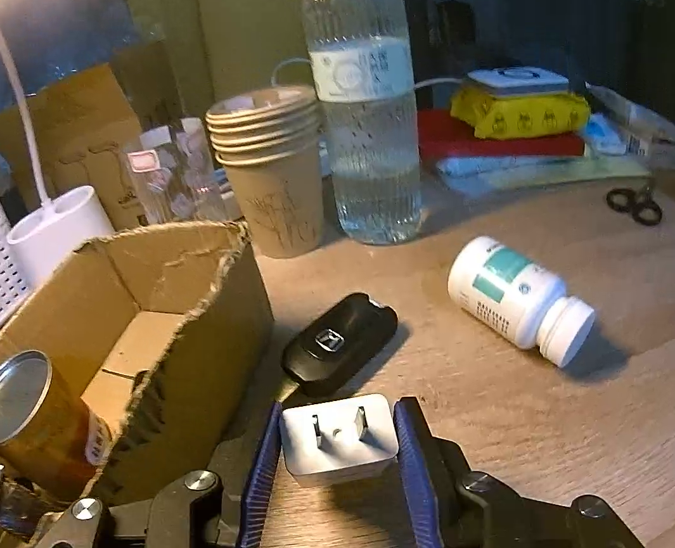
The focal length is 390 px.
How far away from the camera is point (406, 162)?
245mm

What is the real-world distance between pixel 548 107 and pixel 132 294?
15.09 inches

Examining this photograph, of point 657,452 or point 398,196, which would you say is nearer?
point 657,452

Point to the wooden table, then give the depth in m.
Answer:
(627,460), 0.127 m

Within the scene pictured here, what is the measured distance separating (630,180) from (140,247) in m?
0.441

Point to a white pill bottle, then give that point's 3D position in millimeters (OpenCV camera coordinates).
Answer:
[522, 299], at (87, 11, 170)

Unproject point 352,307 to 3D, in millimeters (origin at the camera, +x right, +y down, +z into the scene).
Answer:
(8, 18, 210)

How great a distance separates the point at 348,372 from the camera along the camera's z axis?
0.183 m

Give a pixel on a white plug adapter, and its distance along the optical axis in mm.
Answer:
(340, 440), 103 mm

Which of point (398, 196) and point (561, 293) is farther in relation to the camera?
point (398, 196)

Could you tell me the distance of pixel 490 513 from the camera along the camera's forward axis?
0.199 ft

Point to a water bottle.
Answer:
(364, 100)

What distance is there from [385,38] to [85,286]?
228 mm

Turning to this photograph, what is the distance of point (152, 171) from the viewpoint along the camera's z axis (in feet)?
0.749

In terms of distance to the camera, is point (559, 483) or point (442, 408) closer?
point (559, 483)

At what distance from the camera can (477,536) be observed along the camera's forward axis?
58 mm

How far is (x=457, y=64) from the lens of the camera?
458mm

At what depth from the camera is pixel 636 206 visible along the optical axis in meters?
0.277

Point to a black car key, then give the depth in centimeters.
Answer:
(340, 344), 19.0 centimeters

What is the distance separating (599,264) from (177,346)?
0.264 m

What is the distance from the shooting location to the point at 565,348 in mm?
155

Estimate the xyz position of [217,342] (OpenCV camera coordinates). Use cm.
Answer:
(-5.0, 2.8, 15.5)
